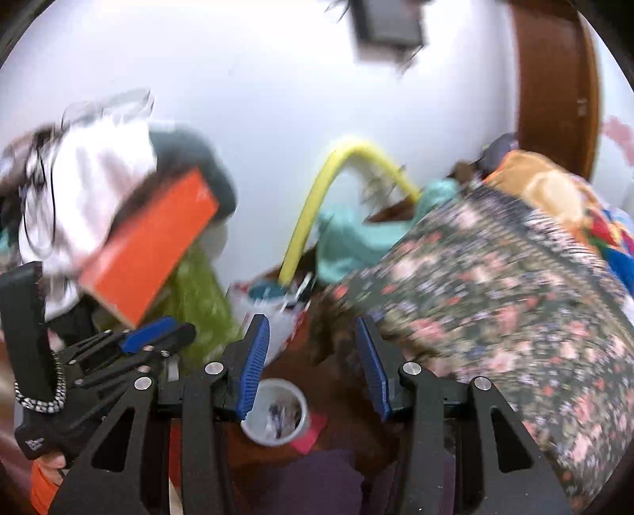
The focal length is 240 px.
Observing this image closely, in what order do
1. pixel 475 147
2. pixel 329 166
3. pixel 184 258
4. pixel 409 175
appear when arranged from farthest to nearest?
pixel 475 147
pixel 409 175
pixel 329 166
pixel 184 258

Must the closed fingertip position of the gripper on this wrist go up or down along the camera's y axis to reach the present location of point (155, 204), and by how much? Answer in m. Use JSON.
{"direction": "up", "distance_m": 0.132}

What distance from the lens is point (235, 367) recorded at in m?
0.082

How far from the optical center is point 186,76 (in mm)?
520

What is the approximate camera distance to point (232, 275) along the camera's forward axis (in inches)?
40.18

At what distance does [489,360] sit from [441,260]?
214 mm

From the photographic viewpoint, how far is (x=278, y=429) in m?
0.652

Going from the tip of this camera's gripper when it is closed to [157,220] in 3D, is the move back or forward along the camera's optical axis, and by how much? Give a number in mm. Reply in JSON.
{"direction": "forward", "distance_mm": 190}

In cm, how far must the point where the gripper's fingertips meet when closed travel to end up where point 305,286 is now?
94.1

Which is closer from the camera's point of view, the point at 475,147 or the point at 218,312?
the point at 218,312

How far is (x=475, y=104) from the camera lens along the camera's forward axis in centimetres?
125.5

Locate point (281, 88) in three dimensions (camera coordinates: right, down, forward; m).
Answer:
(-0.098, -0.607, 0.697)

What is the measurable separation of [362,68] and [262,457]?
1520 millimetres

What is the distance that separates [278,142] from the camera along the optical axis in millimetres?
813

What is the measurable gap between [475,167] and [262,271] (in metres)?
1.858

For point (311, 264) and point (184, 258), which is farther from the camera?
point (311, 264)

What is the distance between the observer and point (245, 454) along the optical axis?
61.2cm

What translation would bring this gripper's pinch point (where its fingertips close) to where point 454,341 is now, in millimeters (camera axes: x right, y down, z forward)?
(213, 81, 172)

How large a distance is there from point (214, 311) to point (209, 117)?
0.604 m

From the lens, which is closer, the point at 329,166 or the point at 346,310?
the point at 346,310

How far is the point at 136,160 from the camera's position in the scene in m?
0.306

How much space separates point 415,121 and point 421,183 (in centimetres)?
41.9

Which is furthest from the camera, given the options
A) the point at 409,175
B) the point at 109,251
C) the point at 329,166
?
the point at 409,175

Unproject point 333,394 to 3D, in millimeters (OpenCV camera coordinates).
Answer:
(81, 451, 744)

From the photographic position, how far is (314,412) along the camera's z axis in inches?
27.86

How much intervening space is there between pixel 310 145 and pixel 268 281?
604 millimetres

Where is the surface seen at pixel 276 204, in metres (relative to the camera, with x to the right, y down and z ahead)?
(-0.131, -0.230, 0.953)
